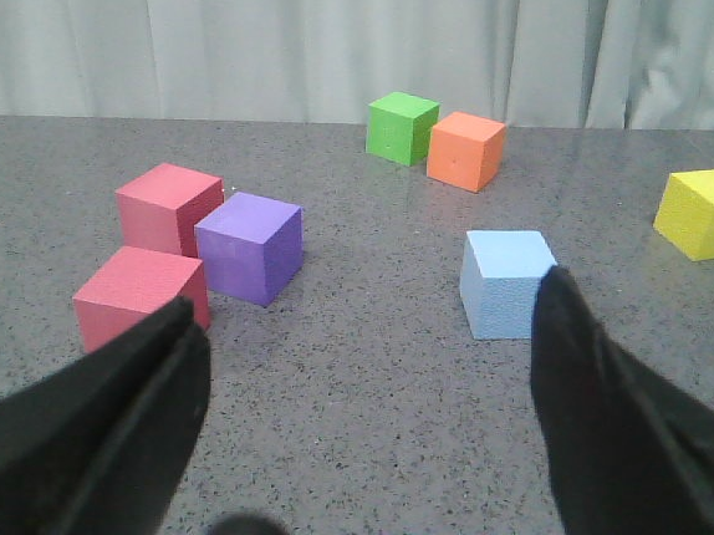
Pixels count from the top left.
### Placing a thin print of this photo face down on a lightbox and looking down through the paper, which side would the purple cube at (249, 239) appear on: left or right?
right

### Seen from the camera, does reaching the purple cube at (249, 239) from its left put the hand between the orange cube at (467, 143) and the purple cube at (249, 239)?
no

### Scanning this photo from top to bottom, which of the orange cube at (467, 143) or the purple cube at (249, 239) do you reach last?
the purple cube

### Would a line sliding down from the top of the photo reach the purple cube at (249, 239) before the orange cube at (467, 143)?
no

